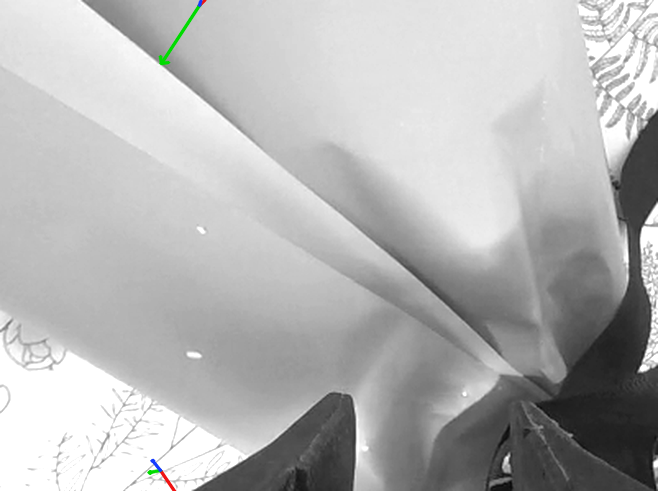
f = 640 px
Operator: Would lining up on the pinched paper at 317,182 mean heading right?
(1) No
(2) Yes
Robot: 1
